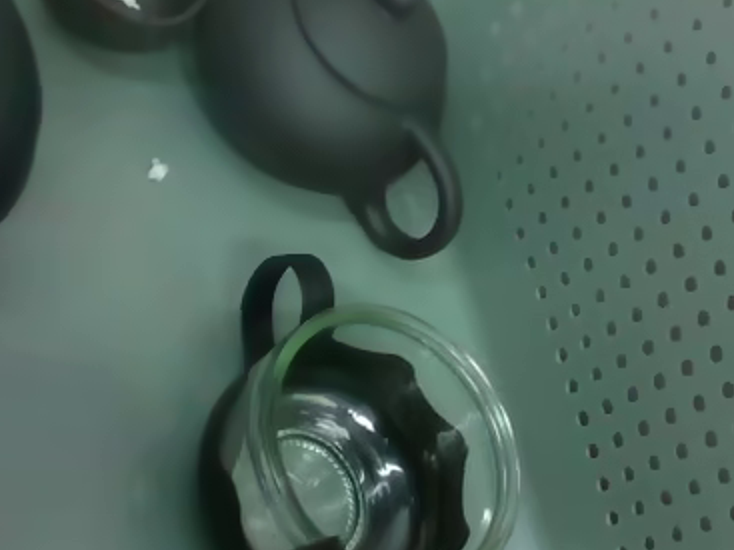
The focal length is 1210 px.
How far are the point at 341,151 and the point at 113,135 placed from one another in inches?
2.51

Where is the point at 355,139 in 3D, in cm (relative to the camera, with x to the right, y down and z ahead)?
(-0.3, -3.9, 34.6)

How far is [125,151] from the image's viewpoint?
342mm

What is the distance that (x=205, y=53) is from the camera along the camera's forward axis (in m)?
0.35

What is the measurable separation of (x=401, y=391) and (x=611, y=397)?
2.49 inches

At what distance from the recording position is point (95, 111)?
34.2cm

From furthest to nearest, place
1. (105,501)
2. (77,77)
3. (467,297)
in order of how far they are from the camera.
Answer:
(467,297) > (77,77) > (105,501)

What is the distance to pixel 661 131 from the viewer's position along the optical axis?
1.071 feet

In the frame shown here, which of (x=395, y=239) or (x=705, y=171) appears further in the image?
(x=395, y=239)

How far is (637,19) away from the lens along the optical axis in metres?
0.33

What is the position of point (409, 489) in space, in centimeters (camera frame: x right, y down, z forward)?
(1.1, 5.7, 31.9)

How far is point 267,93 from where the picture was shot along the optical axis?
339mm

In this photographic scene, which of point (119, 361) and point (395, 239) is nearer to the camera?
point (119, 361)

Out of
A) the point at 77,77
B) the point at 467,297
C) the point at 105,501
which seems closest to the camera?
the point at 105,501

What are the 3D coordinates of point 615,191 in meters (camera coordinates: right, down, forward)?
(0.069, -0.024, 0.339)

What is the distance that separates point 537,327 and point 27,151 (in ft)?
0.54

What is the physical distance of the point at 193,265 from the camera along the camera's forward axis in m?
0.34

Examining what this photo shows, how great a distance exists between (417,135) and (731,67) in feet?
0.30

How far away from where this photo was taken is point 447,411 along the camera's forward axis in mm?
322

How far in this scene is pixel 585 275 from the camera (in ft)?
1.14

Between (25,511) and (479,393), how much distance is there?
0.12 meters

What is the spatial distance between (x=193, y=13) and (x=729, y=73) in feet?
0.49

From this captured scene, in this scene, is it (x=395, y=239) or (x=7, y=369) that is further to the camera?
(x=395, y=239)
